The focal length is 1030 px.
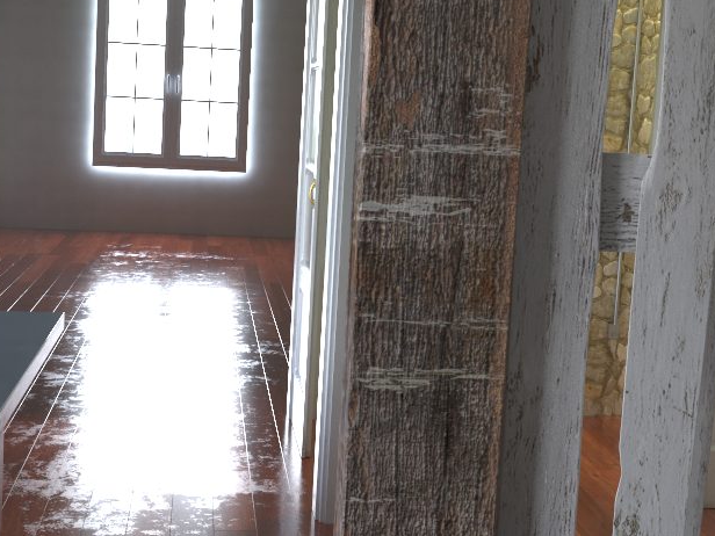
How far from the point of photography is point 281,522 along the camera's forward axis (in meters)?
3.59

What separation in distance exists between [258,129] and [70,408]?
6.43 m

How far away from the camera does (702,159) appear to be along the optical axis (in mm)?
1225

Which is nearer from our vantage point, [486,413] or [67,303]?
[486,413]

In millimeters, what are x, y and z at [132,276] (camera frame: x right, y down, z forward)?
(-1779, 67, 8127)

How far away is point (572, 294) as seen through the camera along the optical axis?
1.23m

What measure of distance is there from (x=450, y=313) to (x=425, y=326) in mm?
32

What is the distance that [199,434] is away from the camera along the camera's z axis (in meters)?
4.45

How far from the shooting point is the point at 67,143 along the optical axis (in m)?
10.5

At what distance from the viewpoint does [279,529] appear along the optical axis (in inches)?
139

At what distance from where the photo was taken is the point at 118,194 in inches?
420

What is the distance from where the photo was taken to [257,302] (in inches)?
291

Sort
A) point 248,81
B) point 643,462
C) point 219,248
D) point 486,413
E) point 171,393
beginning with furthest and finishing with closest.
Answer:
point 248,81 → point 219,248 → point 171,393 → point 643,462 → point 486,413

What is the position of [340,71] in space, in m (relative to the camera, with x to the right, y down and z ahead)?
(-0.06, -0.65, 3.38)

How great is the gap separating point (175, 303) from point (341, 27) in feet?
13.6

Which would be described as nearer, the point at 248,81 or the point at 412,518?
the point at 412,518

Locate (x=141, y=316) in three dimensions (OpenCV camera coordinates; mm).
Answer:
(-1412, 312, 6709)

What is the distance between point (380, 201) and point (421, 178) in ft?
0.17

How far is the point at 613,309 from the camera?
5.01 metres

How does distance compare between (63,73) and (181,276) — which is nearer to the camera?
(181,276)

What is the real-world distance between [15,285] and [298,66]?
4.37m

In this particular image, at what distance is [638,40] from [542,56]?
152 inches

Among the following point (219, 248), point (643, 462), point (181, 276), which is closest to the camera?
point (643, 462)
